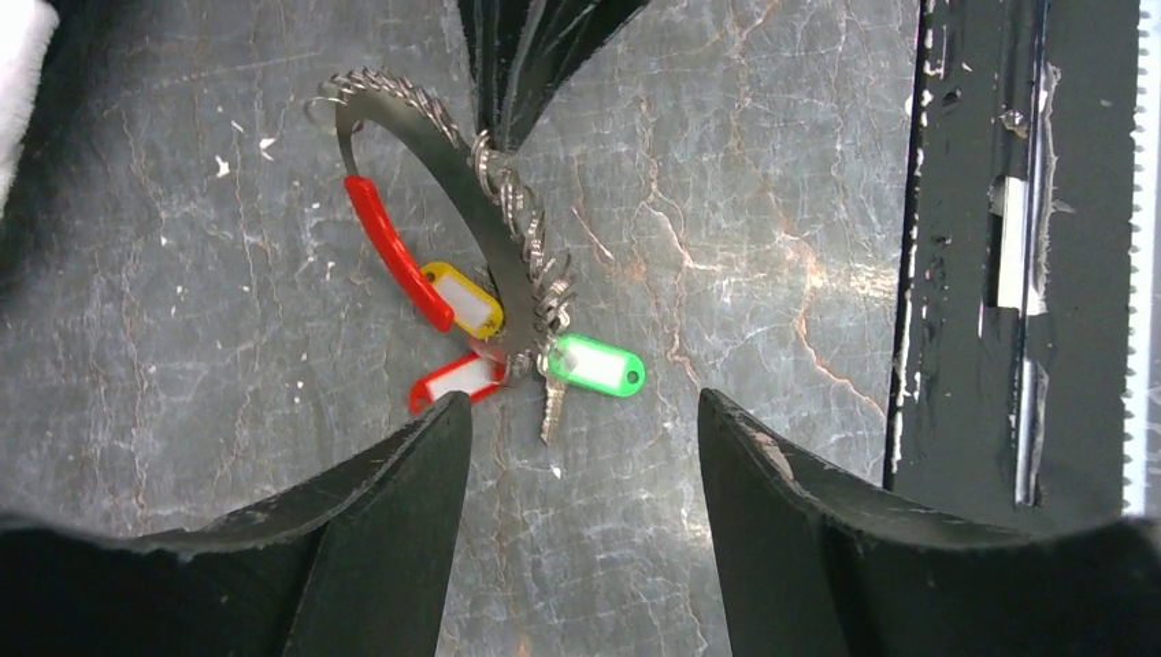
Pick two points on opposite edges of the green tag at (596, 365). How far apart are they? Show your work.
True size ~ 2.2 cm
Edge pixels: (590, 388), (603, 344)
Size in pixels = sqrt((603 - 590)**2 + (388 - 344)**2) = 46 px
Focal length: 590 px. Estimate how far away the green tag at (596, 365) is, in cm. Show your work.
Distance = focal length * true size / size in pixels = 590 * 2.2 / 46 = 28.2 cm
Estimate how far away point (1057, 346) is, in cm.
29.7
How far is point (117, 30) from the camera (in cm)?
30.2
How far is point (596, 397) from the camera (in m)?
0.290
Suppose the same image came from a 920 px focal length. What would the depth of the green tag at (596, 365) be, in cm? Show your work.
Distance = focal length * true size / size in pixels = 920 * 2.2 / 46 = 44.0 cm
